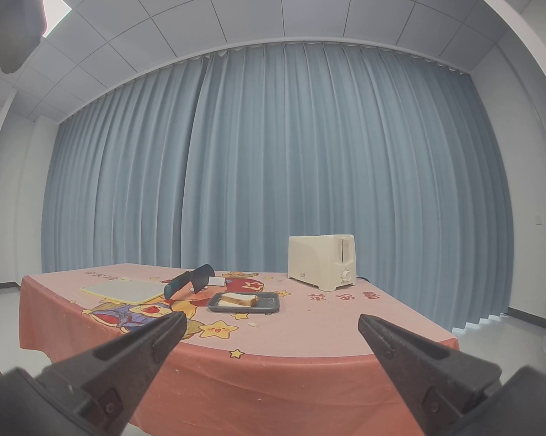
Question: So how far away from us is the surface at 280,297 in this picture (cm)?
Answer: 44.4

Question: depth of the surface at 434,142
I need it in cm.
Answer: 115.9

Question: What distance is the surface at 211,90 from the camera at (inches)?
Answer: 57.5

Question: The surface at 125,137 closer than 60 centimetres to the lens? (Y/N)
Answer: N

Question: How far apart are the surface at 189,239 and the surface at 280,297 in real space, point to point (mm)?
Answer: 1079

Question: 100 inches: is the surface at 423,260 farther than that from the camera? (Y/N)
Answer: N

